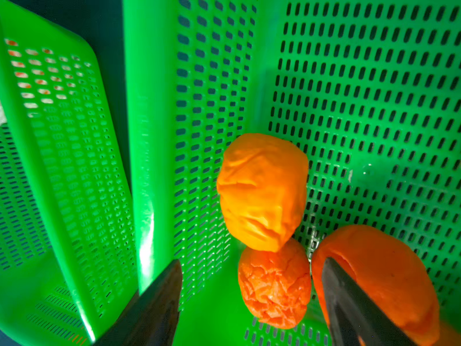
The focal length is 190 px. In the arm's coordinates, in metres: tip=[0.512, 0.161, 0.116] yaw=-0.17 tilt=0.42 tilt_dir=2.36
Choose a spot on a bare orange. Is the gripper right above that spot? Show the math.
Bare orange: pixel (275, 285)
Going straight down, the gripper lands at: (264, 238)
Gap right in the image ≈ 0.005 m
Gap up in the image ≈ -0.042 m
Image right, in the arm's axes = (cos(yaw), sin(yaw)) = (cos(-0.17), sin(-0.17)) = (0.986, -0.169)
Image up, in the arm's axes = (-sin(yaw), cos(yaw)) = (0.169, 0.986)
Move = gap right · image right + gap up · image up = 0.005 · (0.986, -0.169) + (-0.042) · (0.169, 0.986) = (-0.002, -0.042) m
Goal = tip + move = (0.512, 0.161) + (-0.002, -0.042) = (0.510, 0.119) m
Length of the move = √((-0.002)² + (-0.042)²) = 0.042 m
Lined up (within 0.02 m)? 0.042 ≥ 0.02, so no
